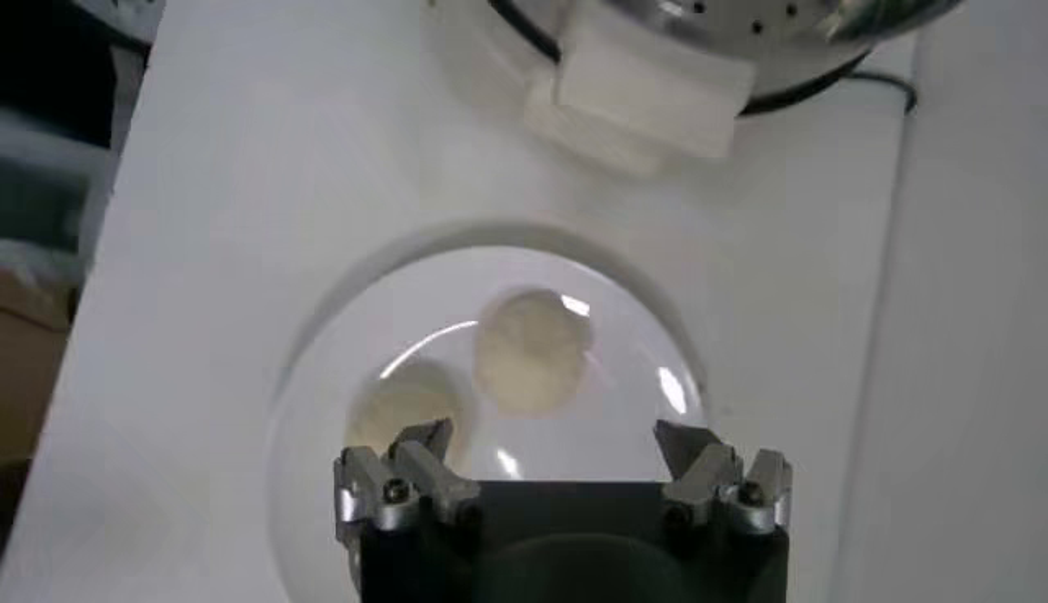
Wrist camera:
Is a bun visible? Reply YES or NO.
YES
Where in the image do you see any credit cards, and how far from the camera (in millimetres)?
No credit cards visible
